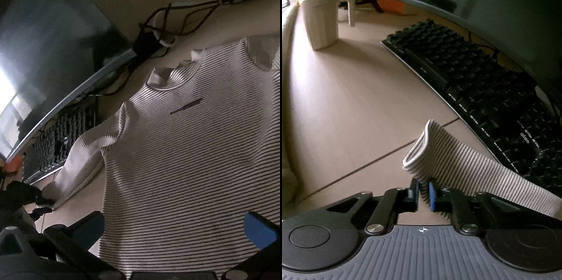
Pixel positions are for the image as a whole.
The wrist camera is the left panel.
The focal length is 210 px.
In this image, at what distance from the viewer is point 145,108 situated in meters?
0.389

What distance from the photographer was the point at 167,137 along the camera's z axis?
323 mm

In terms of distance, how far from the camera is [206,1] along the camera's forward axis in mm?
406

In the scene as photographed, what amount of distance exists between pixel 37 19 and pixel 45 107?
23.6 centimetres

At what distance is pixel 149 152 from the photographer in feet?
1.092

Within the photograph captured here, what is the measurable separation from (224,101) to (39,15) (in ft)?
1.132

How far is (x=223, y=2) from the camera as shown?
0.381 metres

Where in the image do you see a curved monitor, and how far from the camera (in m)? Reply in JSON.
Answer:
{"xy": [36, 68], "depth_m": 0.400}

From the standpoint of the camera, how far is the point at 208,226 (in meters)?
0.215

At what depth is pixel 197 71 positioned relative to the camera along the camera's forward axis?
0.340 meters

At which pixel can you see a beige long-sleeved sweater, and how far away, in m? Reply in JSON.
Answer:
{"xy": [217, 162], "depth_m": 0.247}

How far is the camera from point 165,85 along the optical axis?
0.380 m

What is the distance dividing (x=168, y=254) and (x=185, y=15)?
1.610 feet

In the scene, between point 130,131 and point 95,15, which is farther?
point 130,131

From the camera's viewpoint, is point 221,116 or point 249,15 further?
point 249,15

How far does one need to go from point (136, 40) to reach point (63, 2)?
0.824 ft

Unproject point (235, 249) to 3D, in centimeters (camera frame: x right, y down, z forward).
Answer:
(9.5, 11.2, 18.2)

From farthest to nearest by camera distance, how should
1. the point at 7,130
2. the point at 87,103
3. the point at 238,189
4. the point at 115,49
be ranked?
the point at 7,130
the point at 87,103
the point at 115,49
the point at 238,189

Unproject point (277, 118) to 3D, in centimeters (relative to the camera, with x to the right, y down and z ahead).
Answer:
(15.7, -2.9, 20.9)
